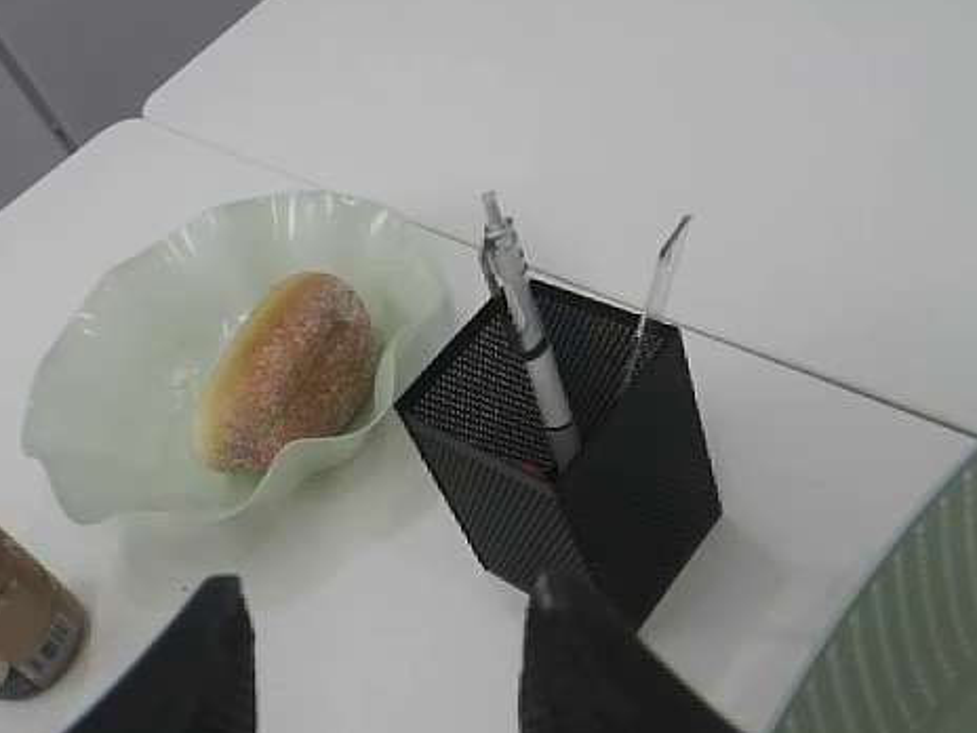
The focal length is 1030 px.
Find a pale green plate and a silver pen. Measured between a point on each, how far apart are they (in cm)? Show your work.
Pale green plate: at (118, 384), depth ≈ 55.9 cm
Silver pen: at (502, 255), depth ≈ 36.2 cm
Difference across the image ≈ 19.2 cm
Depth difference = 55.9 - 36.2 = 19.7 cm
Total distance = √(difference across the image² + depth difference²) = √(19.2² + 19.7²) = 27.5 cm
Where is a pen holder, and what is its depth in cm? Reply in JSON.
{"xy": [628, 510], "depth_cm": 35.0}
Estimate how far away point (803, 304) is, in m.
0.464
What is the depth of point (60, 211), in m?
0.775
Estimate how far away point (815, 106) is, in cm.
54.6
